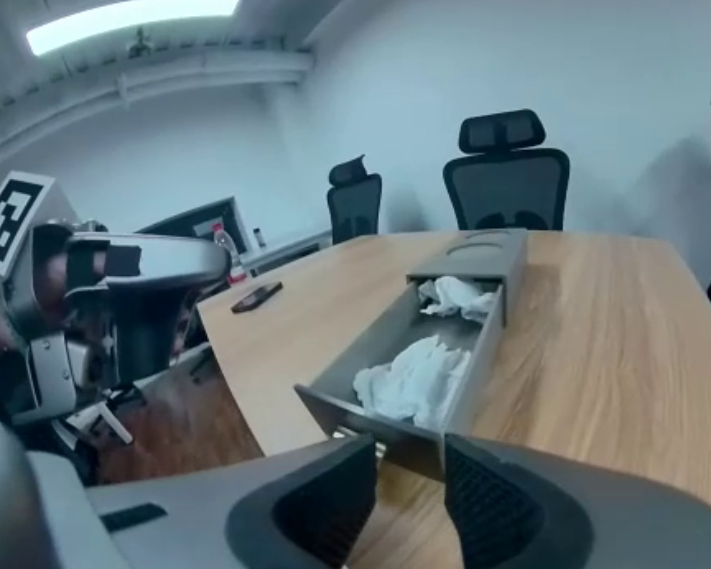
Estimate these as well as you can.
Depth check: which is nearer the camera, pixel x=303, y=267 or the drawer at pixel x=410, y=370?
Should be the drawer at pixel x=410, y=370.
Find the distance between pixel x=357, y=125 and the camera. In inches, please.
78.2 in from the camera.
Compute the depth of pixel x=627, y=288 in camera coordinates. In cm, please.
Somewhere near 22.1 cm.
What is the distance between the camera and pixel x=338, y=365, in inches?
Around 7.6 in.
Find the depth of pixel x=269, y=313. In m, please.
The camera is 0.521 m from pixel x=269, y=313.
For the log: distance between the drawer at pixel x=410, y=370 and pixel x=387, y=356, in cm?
roughly 4.9 cm
